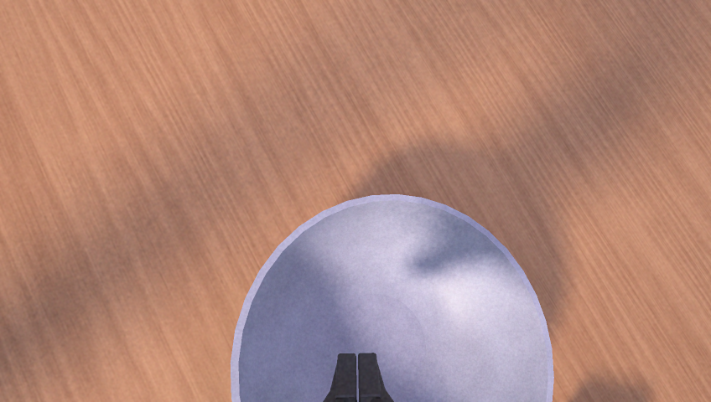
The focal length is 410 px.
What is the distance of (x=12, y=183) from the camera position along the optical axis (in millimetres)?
202

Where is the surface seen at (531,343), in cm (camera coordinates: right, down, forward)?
(8.4, 6.8, 19.5)

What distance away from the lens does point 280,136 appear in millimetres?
240

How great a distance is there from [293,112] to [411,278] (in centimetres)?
12.0

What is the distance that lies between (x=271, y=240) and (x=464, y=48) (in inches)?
7.50

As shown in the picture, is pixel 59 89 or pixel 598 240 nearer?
pixel 59 89

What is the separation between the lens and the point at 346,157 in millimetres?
246

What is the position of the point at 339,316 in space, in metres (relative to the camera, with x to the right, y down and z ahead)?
(-0.008, 0.061, 0.216)

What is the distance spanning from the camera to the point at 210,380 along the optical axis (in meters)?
0.198

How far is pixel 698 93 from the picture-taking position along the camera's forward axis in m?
0.329

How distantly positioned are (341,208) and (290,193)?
0.058 meters

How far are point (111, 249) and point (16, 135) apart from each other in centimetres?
7.7

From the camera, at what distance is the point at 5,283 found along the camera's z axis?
0.190 m

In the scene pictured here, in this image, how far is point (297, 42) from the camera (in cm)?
25.9

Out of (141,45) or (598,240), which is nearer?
(141,45)

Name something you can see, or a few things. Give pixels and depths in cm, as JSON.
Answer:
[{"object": "bowl", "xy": [394, 307], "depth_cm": 22.4}]

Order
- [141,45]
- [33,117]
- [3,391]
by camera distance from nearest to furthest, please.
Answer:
[3,391]
[33,117]
[141,45]

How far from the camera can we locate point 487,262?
0.207 metres
